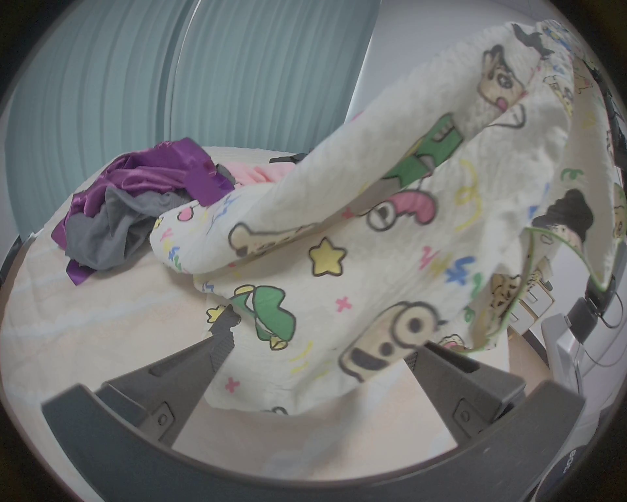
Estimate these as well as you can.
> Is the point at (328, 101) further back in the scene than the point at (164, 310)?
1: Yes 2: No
1: Yes
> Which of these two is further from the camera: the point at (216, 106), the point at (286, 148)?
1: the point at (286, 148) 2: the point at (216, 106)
1: the point at (286, 148)
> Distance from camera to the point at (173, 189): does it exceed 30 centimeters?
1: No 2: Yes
1: No
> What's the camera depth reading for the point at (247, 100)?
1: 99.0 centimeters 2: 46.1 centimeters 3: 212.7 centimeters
1: 99.0 centimeters
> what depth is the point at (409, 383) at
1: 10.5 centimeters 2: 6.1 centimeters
1: 10.5 centimeters
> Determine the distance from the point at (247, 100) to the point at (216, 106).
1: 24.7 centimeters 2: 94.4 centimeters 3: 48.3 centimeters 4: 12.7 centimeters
1: 24.7 centimeters
